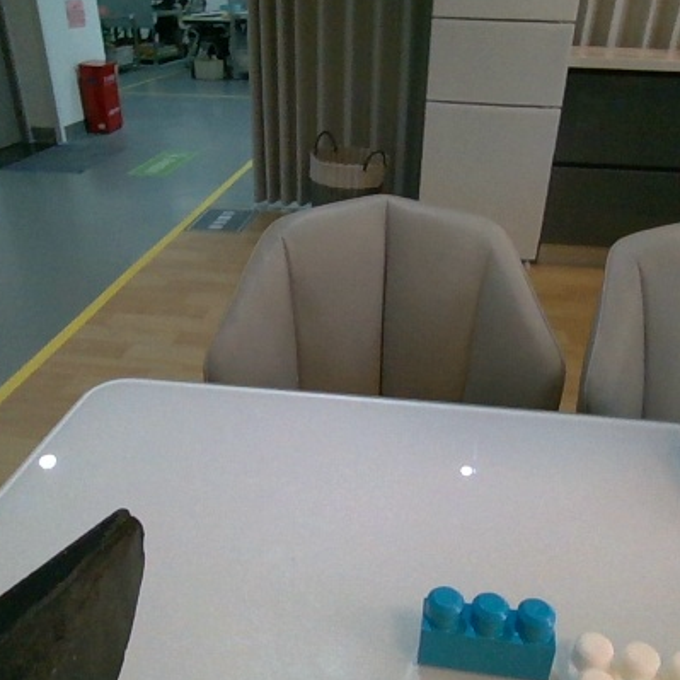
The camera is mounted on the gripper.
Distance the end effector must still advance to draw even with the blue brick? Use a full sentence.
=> The gripper's remaining advance to be level with the blue brick is 25.0 centimeters.
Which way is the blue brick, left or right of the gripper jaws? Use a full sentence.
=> Compared with the jaws, the blue brick is off to the right.
